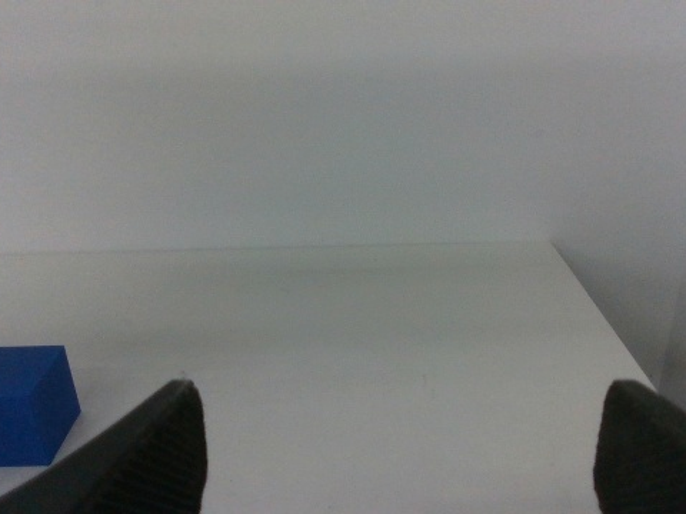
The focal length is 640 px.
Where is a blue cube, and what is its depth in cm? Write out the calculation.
Position in the image: (9, 404)
Endpoints: (7, 348), (10, 466)
Size in the image = √((10 - 7)² + (466 - 348)²) = 118 px
Physical size ≈ 6.9 cm
Depth = focal length · physical size / size in the image = 640 · 6.9 / 118 = 37.4 cm
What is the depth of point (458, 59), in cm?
59.6
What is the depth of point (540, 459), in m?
0.379
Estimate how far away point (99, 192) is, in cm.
63.7
